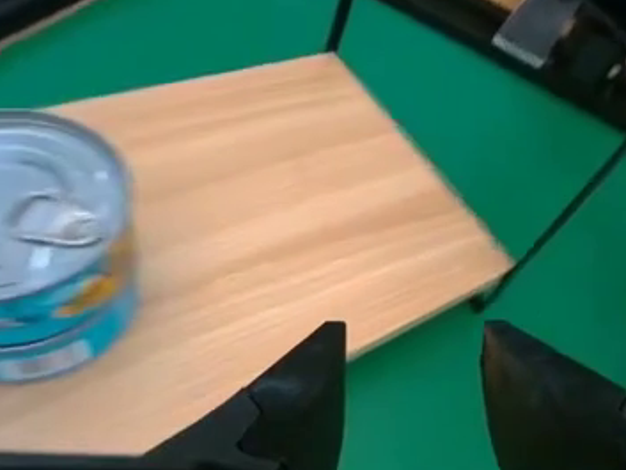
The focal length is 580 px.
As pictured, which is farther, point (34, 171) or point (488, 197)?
point (488, 197)

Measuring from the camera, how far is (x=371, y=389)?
0.998ft

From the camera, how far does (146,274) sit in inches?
10.53

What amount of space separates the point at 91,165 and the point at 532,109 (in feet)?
1.288

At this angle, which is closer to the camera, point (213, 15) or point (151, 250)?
point (151, 250)

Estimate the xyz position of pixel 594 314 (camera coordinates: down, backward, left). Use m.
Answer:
(0.053, -0.365, -0.187)

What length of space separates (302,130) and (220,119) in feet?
0.156

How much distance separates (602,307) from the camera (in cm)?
37.0

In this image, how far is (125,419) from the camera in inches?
8.95

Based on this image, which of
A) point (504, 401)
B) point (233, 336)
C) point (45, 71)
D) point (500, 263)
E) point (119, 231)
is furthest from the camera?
point (45, 71)

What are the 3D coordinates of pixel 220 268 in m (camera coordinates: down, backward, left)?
(0.016, -0.277, 0.043)

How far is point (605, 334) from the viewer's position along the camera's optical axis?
1.172ft

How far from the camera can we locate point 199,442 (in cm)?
6.3

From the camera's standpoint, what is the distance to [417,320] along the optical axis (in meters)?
0.283

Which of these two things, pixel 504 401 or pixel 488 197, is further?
pixel 488 197

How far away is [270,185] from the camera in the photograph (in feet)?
1.032

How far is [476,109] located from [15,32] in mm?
344

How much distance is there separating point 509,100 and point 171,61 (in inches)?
10.98

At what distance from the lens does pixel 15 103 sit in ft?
1.224

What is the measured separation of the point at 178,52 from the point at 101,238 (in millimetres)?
271

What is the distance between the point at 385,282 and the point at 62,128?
16.0cm

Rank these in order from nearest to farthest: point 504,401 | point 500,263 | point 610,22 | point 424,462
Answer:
point 504,401, point 424,462, point 500,263, point 610,22

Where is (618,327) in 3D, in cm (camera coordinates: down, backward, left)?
(6.1, -36.2, -20.2)
